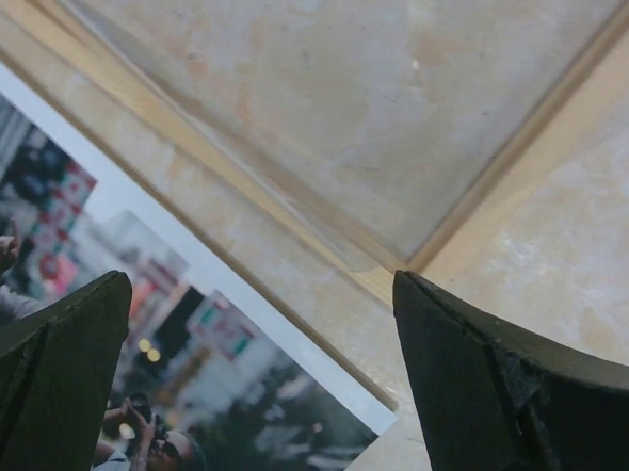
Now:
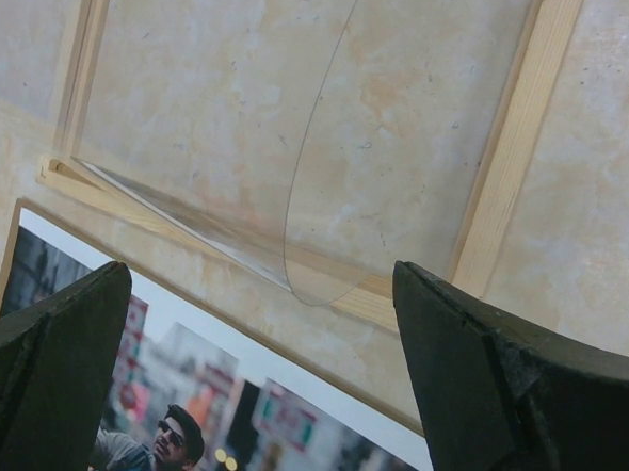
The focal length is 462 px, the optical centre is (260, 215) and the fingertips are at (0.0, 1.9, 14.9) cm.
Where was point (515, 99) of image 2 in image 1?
[561, 115]
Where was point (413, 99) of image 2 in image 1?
[457, 69]
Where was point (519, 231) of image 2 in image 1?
[499, 230]
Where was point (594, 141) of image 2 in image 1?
[596, 175]
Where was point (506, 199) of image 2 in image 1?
[510, 205]
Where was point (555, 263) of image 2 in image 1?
[516, 266]
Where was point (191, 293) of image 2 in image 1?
[151, 183]
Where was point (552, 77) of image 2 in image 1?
[601, 109]
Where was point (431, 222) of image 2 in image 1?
[426, 195]
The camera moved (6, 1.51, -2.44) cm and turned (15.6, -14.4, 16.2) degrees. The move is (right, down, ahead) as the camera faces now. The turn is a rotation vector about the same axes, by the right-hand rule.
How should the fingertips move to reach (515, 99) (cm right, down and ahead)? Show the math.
In image 1: (561, 115)
Lens distortion: small
With the camera's turn undone = (561, 115) rotated by (-15.6, 14.4, -16.2) degrees = (706, 123)
Parallax in x = 706 − 515 = 191 px
Pixels from centre = 706 − 260 = 446 px
Depth = (focal length × move right − pixels from centre × move ahead) / parallax = (462 × 6 − 446 × (-2.44)) / 191 = (2772 − (-1088.24)) / 191 = 3860.24 / 191 = 20.2 cm
Right of the camera ≈ 11.3 cm
Down from the camera ≈ -5.1 cm
From the fingertips = (right, down, depth) − fingertips = (11.3, -5.1, 20.2) − (0.0, 1.9, 14.9) = (11.3, -7.0, 5.3) cm
Is that point where the fingertips would close? no
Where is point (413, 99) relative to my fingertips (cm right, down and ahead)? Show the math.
In image 1: (457, 69)
Lens distortion: small
With the camera's turn undone = (457, 69) rotated by (-15.6, 14.4, -16.2) degrees = (556, 119)
Parallax in x = 556 − 413 = 143 px
Pixels from centre = 556 − 260 = 296 px
Depth = (focal length × move right − pixels from centre × move ahead) / parallax = (462 × 6 − 296 × (-2.44)) / 143 = (2772 − (-722.24)) / 143 = 3494.24 / 143 = 24.4 cm
Right of the camera = (x − centre x) × depth / focal length = (413 − 260) × 24.4 / 462 = 8.1 cm
Down from the camera = (y − centre y) × depth / focal length = (99 − 215) × 24.4 / 462 = -6.1 cm
From the fingertips = (right, down, depth) − fingertips = (8.1, -6.1, 24.4) − (0.0, 1.9, 14.9) = (8.1, -8.0, 9.5) cm
Is that point where the fingertips would close? no
